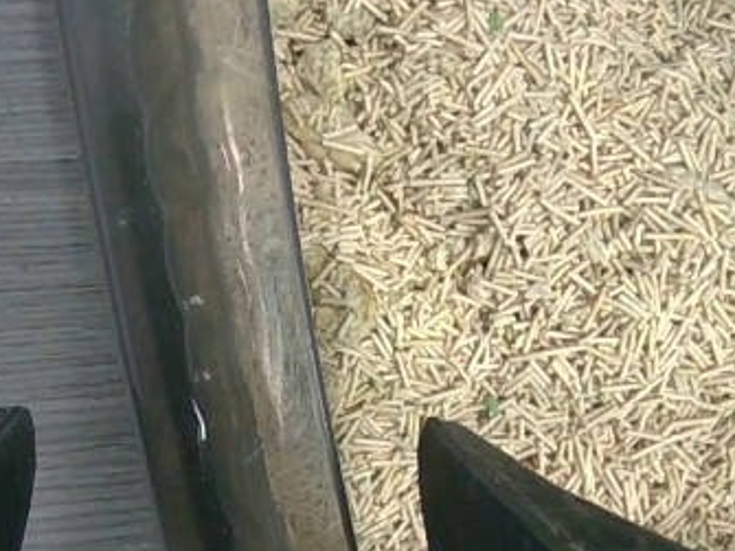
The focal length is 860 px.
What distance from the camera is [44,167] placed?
204 millimetres

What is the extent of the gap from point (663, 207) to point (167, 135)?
0.136 metres

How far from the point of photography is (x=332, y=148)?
7.89 inches

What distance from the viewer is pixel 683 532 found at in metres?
0.220

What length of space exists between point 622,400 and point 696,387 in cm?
2.2

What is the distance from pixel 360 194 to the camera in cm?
20.1

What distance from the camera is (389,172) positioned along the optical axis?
0.664 feet

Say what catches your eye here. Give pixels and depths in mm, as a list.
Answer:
- tan pellets (584,198): 216 mm

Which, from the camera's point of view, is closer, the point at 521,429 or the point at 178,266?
the point at 178,266

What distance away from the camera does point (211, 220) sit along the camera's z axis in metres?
0.131

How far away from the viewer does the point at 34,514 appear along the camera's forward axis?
19.3cm

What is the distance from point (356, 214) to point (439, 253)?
0.071 ft

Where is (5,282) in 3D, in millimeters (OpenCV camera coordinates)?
(-88, 1, 198)

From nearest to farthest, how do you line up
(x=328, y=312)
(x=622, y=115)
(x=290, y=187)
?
(x=290, y=187), (x=328, y=312), (x=622, y=115)

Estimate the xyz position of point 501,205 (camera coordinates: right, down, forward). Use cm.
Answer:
(3.0, -1.6, 20.8)

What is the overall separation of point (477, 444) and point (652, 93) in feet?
0.429

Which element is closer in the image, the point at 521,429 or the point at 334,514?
the point at 334,514

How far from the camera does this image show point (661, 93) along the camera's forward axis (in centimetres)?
22.6
